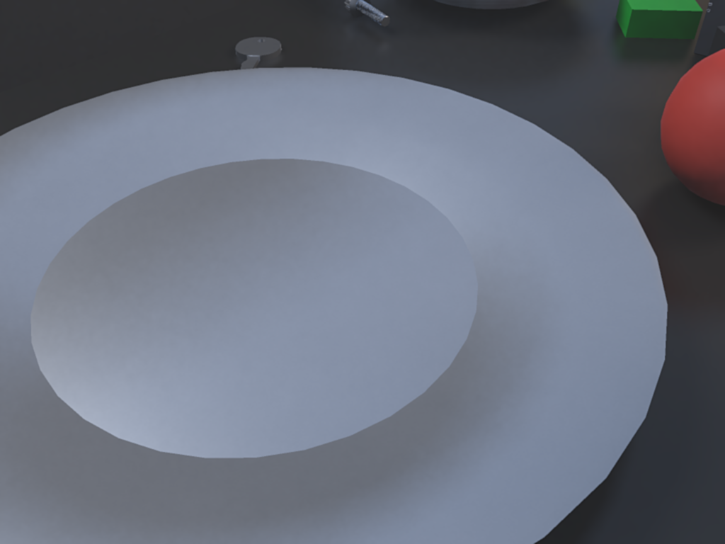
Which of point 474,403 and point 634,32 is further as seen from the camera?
point 634,32

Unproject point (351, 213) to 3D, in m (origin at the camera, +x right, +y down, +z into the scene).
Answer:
(-0.004, -0.022, 0.264)

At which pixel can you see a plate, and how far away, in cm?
[311,317], 22.3 cm

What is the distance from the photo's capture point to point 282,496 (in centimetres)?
17.0

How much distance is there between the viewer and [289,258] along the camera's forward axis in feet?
0.803

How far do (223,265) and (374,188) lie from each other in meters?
0.069

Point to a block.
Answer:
(659, 18)

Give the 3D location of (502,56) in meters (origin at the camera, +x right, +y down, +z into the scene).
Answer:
(0.074, -0.113, 0.376)

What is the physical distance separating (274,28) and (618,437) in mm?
315

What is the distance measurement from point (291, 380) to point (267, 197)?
92 millimetres

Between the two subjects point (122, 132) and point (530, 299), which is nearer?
point (530, 299)

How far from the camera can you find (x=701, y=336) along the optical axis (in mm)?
221

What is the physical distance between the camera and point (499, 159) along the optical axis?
27.4 cm

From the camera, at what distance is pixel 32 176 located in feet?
0.880

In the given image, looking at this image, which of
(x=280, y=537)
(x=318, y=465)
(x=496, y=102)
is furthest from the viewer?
(x=496, y=102)

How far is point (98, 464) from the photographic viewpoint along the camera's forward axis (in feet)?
0.587

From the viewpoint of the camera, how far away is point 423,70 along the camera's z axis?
36.4 centimetres

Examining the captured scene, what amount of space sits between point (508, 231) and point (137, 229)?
132 millimetres

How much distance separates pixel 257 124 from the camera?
0.303m
